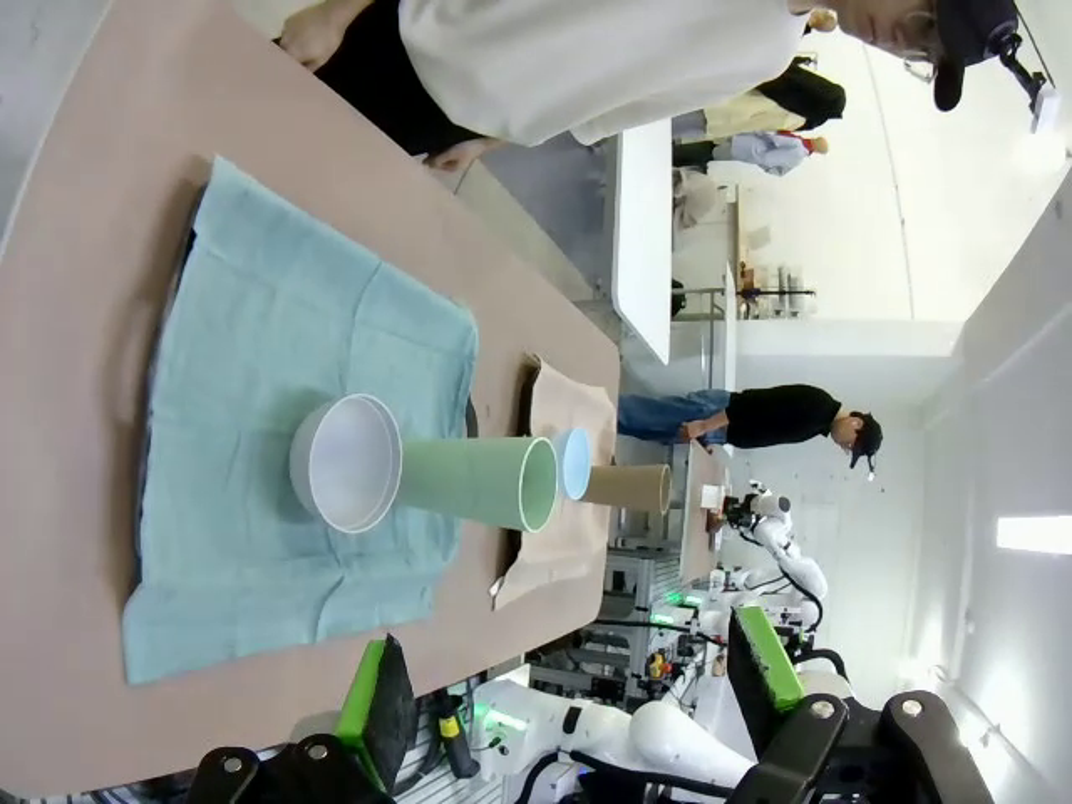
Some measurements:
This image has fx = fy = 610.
Q: Give me the width of the tan tumbler, please. (Unit: inches) Roughly is fine.
A: It's about 3 inches across.
Q: So how far away from us is the tan tumbler in this picture (inches)? Roughly is fine.
A: I'd say 41 inches.
Q: Estimate the actual length of the tan tumbler. (Unit: inches) Roughly is fine.
A: 6 inches, roughly.
Q: How far off is the white bowl at (347, 443) from whoever took this picture (inches)? Roughly is fine.
A: 22 inches.
